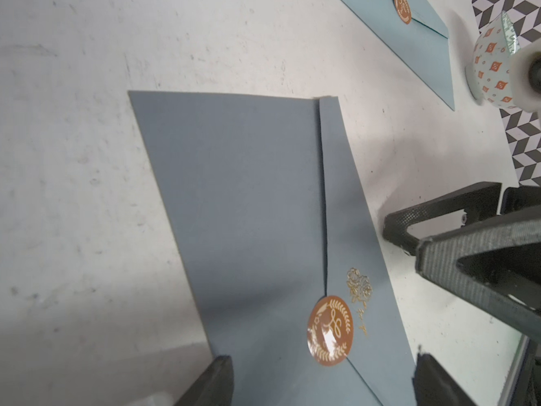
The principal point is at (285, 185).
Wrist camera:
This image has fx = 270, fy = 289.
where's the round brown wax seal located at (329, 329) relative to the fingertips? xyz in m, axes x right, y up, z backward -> (0.009, -0.007, -0.041)
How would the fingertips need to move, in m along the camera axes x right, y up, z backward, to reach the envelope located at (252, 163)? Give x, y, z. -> (-0.026, 0.069, -0.029)
